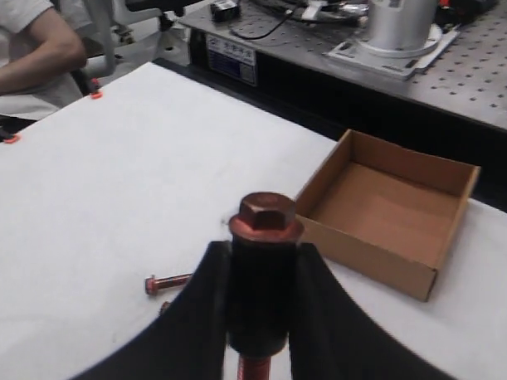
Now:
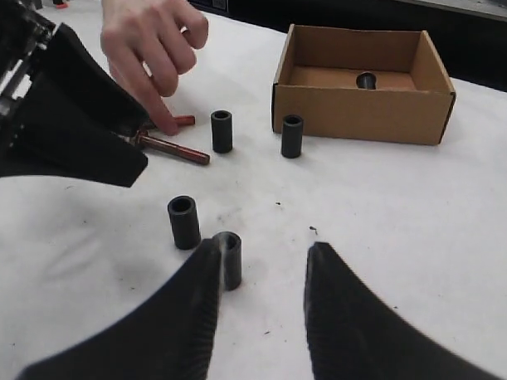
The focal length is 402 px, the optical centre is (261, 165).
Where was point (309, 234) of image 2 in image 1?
out of view
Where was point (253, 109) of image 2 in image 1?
hidden
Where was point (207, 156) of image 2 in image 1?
hidden
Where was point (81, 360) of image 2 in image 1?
on the gripper
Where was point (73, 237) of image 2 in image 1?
out of view
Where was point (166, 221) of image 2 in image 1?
out of view
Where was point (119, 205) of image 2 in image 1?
out of view
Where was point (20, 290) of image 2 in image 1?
out of view
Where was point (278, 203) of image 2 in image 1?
out of view
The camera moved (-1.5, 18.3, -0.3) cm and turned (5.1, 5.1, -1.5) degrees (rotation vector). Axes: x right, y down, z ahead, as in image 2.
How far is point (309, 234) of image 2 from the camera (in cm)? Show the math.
Match in image 1: out of view, so can't triangulate
Depth by eye ≈ 26.9 cm
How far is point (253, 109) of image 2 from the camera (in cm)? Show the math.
Match in image 1: hidden, so can't triangulate
Depth by eye ≈ 39.7 cm
